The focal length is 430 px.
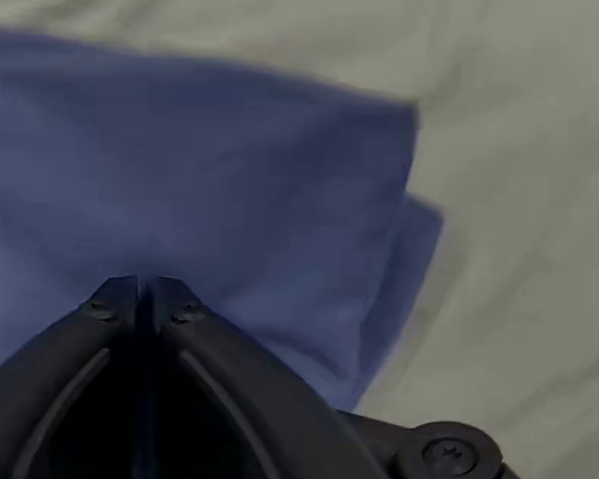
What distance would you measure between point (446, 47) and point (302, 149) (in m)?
0.097

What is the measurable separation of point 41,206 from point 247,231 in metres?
0.077

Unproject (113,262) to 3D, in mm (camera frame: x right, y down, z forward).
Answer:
(-61, 10, 136)

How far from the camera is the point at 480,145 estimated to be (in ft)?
0.565

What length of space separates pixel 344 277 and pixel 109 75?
0.124 meters

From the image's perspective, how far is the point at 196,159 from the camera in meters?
0.149

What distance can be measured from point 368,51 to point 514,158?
81 millimetres

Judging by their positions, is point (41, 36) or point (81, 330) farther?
point (41, 36)

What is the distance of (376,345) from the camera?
0.459 feet

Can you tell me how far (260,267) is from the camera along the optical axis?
140 millimetres

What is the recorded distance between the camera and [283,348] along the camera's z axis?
0.133 m

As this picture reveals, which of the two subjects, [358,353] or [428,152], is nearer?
[358,353]

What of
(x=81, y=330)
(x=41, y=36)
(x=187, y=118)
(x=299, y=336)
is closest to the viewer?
(x=81, y=330)

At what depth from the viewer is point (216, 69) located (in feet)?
0.557

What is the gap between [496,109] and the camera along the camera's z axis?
0.178 metres

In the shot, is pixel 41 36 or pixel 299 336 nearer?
pixel 299 336

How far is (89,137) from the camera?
148 millimetres

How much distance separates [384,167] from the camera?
15.7 cm

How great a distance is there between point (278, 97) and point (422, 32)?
0.284 ft

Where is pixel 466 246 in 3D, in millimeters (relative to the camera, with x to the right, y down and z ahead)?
(62, 6, 158)

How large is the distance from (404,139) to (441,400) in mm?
95

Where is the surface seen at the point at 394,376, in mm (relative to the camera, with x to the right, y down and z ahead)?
(34, 46, 144)

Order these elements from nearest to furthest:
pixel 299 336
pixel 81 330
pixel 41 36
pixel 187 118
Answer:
pixel 81 330 < pixel 299 336 < pixel 187 118 < pixel 41 36
